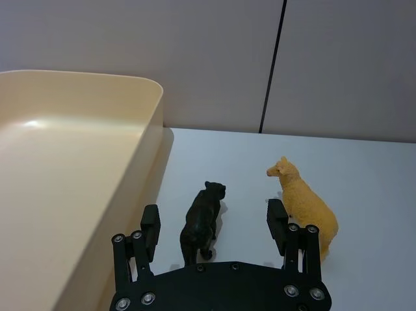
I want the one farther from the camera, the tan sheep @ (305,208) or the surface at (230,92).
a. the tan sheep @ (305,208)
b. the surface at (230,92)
b
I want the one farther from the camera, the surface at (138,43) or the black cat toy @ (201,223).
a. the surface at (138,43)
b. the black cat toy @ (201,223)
a
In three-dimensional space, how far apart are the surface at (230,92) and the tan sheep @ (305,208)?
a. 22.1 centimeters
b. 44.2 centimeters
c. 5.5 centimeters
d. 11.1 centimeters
a
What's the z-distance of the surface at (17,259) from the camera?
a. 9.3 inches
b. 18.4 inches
a
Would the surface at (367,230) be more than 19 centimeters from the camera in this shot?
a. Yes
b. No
a
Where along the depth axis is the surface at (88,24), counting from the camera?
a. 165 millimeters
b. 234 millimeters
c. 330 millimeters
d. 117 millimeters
c
